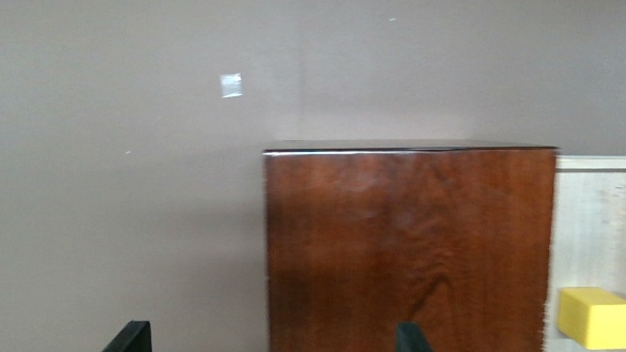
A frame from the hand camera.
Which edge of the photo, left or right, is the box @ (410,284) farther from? left
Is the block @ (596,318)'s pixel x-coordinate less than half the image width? no
